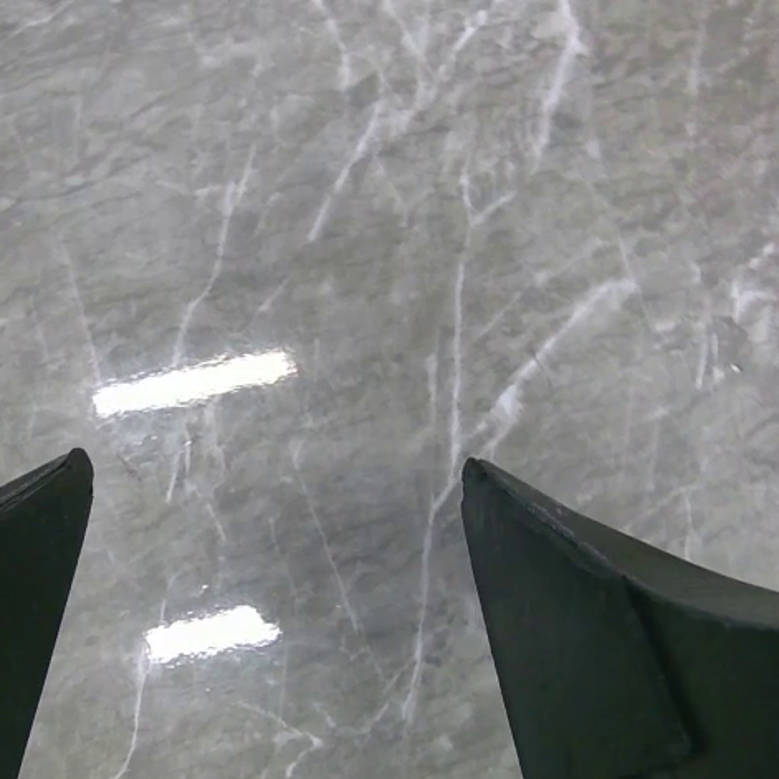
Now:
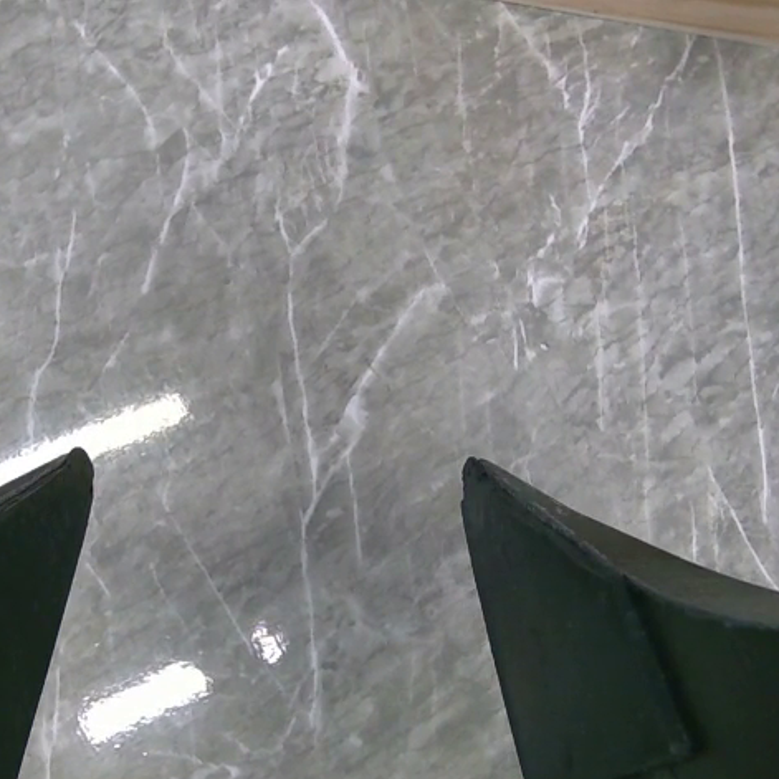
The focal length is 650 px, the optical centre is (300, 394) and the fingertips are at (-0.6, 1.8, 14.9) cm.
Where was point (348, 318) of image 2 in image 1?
[519, 301]
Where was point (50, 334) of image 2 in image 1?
[210, 268]
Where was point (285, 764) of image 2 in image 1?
[369, 748]
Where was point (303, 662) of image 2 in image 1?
[406, 650]
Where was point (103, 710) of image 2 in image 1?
[201, 650]
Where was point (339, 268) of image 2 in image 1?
[520, 246]
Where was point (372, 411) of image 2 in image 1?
[528, 405]
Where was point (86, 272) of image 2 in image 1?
[256, 209]
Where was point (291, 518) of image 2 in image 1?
[421, 501]
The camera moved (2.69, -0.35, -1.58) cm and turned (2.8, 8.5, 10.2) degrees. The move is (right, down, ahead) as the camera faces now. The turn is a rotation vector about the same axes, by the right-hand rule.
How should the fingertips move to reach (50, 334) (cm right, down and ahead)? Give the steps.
Same point in image 1: (210, 268)
Lens distortion: small
With the camera's turn undone = (210, 268) rotated by (-2.8, -8.5, -10.2) degrees = (92, 324)
Parallax in x = 92 - 50 = 42 px
Pixels from centre = 92 - 300 = -208 px
Depth = (focal length × move right - pixels from centre × move ahead) / parallax = (650 × 2.69 - (-208) × (-1.58)) / 42 = (1748.5 - 328.64) / 42 = 1419.86 / 42 = 33.8 cm
Right of the camera = (x - centre x) × depth / focal length = (50 - 300) × 33.8 / 650 = -13.0 cm
Down from the camera = (y - centre y) × depth / focal length = (334 - 394) × 33.8 / 650 = -3.1 cm
From the fingertips = (right, down, depth) - fingertips = (-13.0, -3.1, 33.8) - (-0.6, 1.8, 14.9) = (-12.4, -4.9, 18.9) cm
Between the fingers? no
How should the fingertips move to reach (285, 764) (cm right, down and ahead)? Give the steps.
Same point in image 1: (369, 748)
Lens distortion: small
With the camera's turn undone = (369, 748) rotated by (-2.8, -8.5, -10.2) degrees = (339, 776)
Parallax in x = 339 - 285 = 54 px
Pixels from centre = 339 - 300 = 39 px
Depth = (focal length × move right - pixels from centre × move ahead) / parallax = (650 × 2.69 - 39 × (-1.58)) / 54 = (1748.5 - (-61.62)) / 54 = 1810.12 / 54 = 33.5 cm
Right of the camera ≈ -0.8 cm
Down from the camera ≈ 19.3 cm
From the fingertips = (right, down, depth) - fingertips = (-0.8, 19.3, 33.5) - (-0.6, 1.8, 14.9) = (-0.2, 17.5, 18.6) cm
Between the fingers? no
